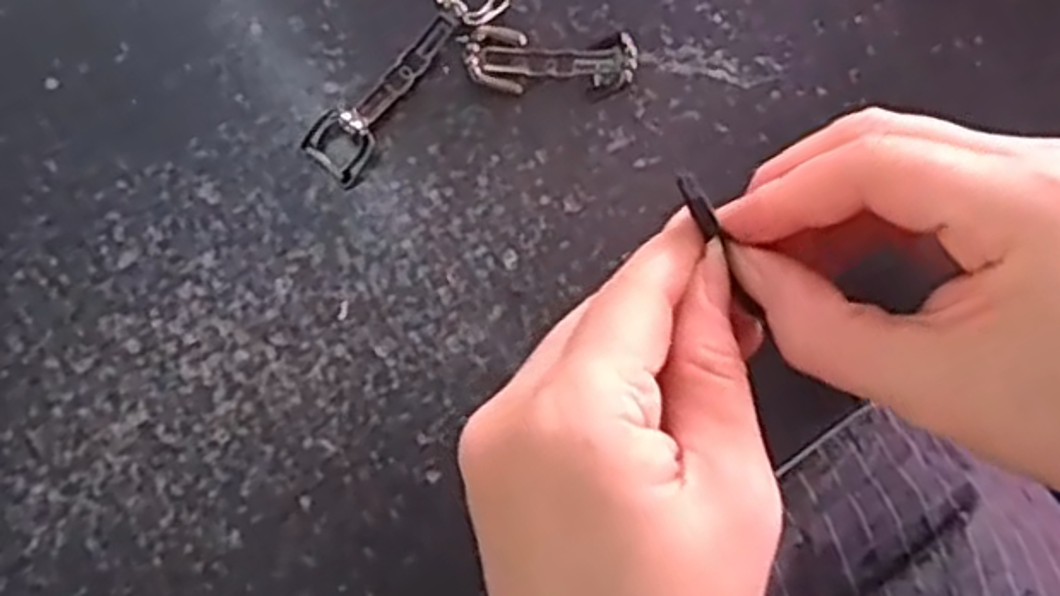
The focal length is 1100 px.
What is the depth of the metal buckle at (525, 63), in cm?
32.1
